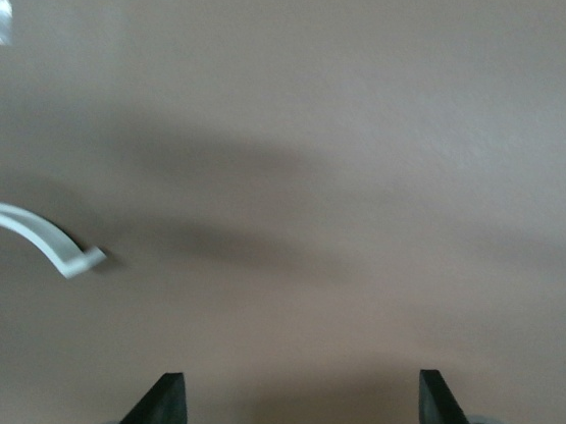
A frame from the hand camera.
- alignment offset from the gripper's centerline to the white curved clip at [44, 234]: left by 22.1 cm, up by 4.4 cm
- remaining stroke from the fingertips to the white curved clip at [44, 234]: 15.7 cm
